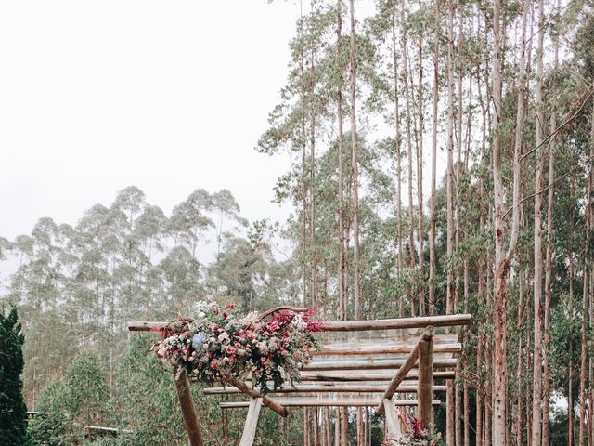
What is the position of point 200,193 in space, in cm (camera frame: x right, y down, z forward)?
(-413, -126, 2816)

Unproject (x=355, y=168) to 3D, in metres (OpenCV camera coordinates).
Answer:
(1.19, -1.10, 13.23)

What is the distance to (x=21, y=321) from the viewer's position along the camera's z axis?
82.8ft

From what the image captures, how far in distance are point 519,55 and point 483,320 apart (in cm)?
621

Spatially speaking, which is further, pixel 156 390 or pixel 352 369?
pixel 156 390

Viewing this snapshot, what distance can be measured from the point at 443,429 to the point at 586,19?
471 inches

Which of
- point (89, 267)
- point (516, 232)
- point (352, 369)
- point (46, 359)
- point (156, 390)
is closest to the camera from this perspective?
point (352, 369)

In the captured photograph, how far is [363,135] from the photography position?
62.8ft

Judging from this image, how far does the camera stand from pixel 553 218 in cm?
1723

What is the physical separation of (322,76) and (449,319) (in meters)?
13.5

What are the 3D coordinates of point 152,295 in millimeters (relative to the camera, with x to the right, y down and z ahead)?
(-5790, 2886, 26250)

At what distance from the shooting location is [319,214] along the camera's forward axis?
19.9 m

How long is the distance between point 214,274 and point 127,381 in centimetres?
1071

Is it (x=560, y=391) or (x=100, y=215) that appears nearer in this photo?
(x=560, y=391)

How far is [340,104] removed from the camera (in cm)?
1425

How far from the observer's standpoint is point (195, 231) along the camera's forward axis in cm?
2816

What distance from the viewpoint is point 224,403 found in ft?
24.2

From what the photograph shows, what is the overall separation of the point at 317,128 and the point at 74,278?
1545 centimetres

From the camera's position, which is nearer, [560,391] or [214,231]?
[560,391]

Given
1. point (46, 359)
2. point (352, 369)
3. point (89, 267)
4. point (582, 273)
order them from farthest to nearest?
point (89, 267)
point (46, 359)
point (582, 273)
point (352, 369)

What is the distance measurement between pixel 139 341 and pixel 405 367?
1062 cm

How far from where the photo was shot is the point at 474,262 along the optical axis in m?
17.3

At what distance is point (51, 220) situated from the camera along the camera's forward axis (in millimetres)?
30656
